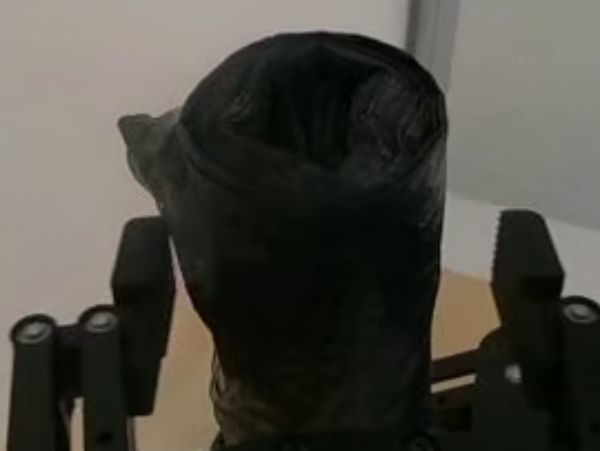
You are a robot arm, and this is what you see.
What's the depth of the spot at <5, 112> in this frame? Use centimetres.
30.2 centimetres
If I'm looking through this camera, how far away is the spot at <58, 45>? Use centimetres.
31.7 centimetres
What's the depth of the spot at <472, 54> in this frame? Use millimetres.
734 millimetres
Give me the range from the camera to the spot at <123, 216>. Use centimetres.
40.1 centimetres
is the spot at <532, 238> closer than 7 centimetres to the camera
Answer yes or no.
no
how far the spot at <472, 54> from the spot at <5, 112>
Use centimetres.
51.0 centimetres
